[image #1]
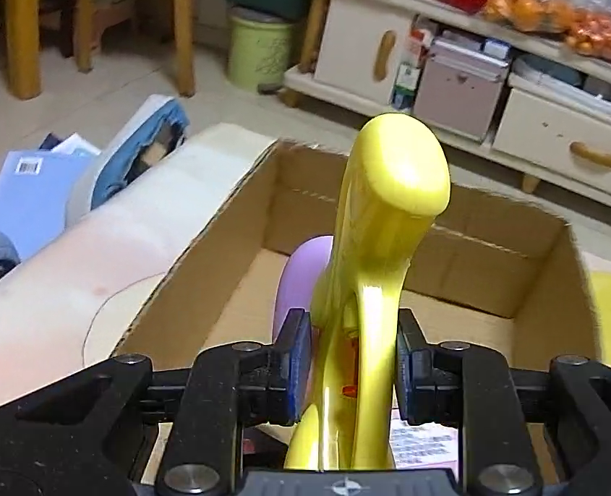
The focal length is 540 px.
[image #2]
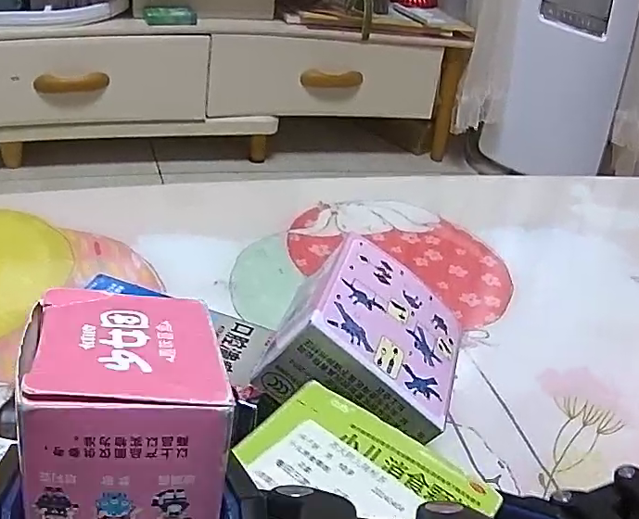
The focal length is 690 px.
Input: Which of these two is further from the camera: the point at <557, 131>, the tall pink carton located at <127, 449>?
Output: The point at <557, 131>.
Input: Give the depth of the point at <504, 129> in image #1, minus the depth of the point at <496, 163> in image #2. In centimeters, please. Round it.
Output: -54 cm.
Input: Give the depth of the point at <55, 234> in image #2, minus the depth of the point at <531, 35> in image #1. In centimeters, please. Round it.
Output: -85 cm.
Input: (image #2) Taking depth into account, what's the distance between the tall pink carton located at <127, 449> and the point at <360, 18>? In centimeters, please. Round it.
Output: 159 cm.
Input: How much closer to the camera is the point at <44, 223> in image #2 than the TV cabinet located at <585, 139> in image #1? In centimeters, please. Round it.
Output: 90 cm.
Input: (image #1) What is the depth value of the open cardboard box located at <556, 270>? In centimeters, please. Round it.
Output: 33 cm.
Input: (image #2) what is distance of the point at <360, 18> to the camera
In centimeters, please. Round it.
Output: 158 cm.
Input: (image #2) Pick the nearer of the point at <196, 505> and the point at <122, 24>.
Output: The point at <196, 505>.
